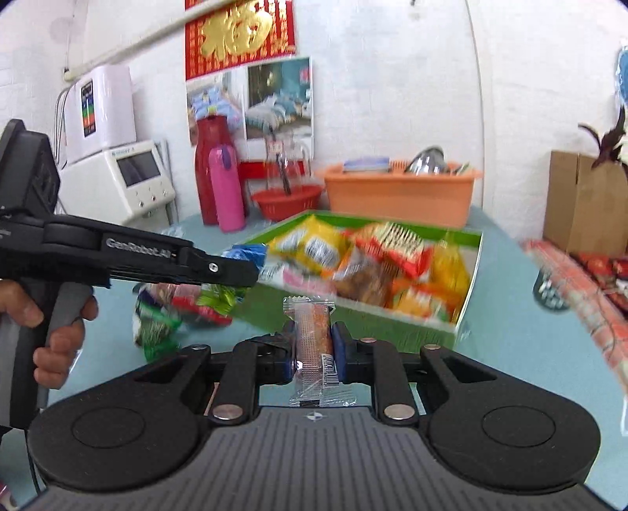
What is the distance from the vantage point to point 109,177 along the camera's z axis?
65.9 cm

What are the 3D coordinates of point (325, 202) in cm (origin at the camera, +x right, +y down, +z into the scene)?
(2.6, -14.1, 77.7)

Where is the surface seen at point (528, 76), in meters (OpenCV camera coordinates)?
(0.557, -0.470, 0.505)

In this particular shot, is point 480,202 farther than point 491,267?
Yes

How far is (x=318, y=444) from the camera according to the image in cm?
4.7

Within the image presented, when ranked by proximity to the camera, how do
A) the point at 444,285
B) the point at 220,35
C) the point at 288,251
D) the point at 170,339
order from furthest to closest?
1. the point at 220,35
2. the point at 288,251
3. the point at 170,339
4. the point at 444,285

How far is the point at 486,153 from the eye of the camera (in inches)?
24.76

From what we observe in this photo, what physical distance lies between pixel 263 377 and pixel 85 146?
3.277 feet

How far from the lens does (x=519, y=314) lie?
0.895 ft

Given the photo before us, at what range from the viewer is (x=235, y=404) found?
0.06 m

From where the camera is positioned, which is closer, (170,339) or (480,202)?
(170,339)

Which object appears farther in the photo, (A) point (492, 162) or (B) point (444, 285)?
(A) point (492, 162)

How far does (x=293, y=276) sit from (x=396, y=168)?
1.721ft

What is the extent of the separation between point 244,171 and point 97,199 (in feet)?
1.58

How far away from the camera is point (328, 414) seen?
56 mm

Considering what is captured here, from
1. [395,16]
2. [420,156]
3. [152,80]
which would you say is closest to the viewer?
[420,156]

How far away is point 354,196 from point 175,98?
0.69m

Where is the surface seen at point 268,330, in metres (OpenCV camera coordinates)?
(-0.051, 0.079, 0.300)

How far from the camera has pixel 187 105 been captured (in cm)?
75.0

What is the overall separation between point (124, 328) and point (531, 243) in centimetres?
88.6

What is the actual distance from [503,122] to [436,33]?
0.945ft

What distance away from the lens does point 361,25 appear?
0.57 m

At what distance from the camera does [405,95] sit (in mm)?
632
